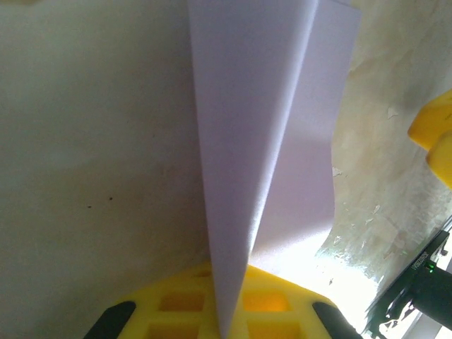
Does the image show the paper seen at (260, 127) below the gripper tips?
no
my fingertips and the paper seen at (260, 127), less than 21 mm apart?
no
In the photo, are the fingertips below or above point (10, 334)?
above
